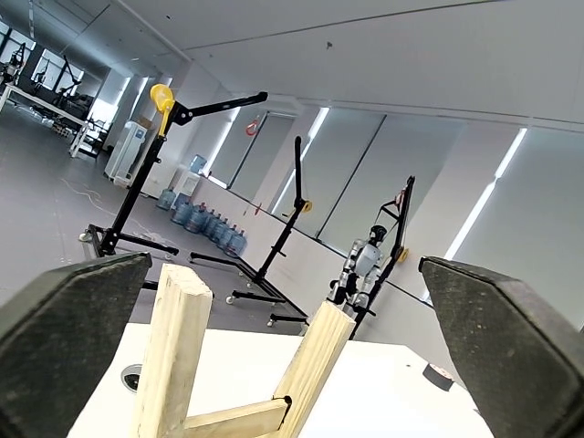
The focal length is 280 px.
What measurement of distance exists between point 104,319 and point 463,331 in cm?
9.6

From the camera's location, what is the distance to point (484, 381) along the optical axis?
6.6 cm

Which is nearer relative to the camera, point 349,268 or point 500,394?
point 500,394

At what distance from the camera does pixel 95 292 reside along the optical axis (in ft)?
0.227

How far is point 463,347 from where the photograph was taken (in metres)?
0.074

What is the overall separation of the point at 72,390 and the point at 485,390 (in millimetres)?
94

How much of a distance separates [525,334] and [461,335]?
0.070ft

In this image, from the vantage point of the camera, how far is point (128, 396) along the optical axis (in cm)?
34.8

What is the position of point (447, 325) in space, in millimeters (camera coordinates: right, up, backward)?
(46, -25, -81)

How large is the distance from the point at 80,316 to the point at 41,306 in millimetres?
13

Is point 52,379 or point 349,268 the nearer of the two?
point 52,379

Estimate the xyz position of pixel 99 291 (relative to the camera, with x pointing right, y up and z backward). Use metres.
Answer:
(-0.049, -0.013, -0.071)

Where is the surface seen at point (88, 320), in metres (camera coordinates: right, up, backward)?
(-0.049, -0.020, -0.067)

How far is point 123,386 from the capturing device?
1.175 ft

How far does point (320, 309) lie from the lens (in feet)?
0.816

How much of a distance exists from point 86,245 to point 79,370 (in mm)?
2532

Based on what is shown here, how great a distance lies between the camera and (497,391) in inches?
2.41

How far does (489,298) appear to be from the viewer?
6.5cm

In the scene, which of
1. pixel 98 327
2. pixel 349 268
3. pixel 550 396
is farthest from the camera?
pixel 349 268

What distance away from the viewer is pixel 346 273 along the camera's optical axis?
1.819 m

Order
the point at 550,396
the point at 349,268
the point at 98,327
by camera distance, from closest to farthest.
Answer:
the point at 550,396, the point at 98,327, the point at 349,268
